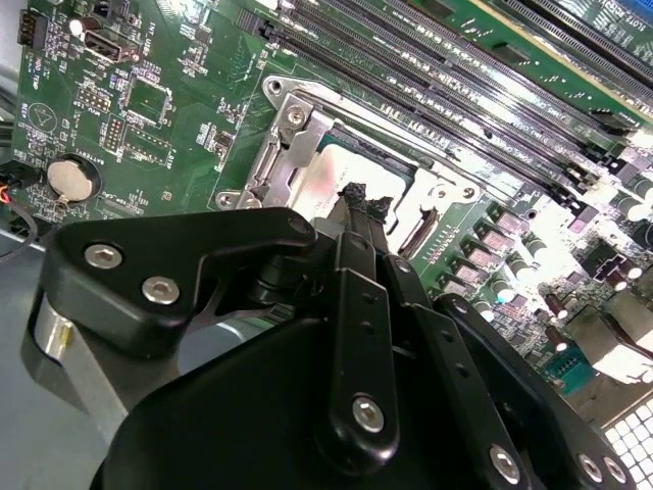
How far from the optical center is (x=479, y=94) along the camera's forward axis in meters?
0.156

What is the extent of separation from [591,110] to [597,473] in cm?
12.6

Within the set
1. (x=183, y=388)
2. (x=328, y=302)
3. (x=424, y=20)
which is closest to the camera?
(x=183, y=388)

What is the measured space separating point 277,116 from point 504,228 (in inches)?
4.31

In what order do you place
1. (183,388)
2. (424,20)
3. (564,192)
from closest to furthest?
(183,388), (424,20), (564,192)

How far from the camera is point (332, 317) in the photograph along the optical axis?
85 millimetres

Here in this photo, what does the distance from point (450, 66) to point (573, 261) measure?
0.369ft

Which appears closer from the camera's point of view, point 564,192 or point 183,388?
point 183,388

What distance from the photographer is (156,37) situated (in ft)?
0.509

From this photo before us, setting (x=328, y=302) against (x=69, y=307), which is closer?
(x=69, y=307)

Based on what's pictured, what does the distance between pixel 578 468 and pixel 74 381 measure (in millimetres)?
93

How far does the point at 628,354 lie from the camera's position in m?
0.181

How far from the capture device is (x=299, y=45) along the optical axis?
0.151m

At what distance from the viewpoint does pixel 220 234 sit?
0.306ft

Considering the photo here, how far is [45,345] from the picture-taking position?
0.243 feet

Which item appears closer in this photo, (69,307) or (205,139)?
(69,307)

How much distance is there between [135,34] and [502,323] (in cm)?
21.6

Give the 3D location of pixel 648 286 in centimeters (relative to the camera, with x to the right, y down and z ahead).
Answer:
(15.2, 2.0, 18.8)

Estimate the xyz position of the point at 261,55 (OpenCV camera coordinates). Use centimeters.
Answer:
(-2.4, -7.2, 15.6)

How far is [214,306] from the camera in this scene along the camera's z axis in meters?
0.098

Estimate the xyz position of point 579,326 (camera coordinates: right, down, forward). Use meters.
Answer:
(0.130, 0.043, 0.206)

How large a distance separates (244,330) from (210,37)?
14.0 centimetres

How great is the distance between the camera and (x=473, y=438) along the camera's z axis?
0.066 metres
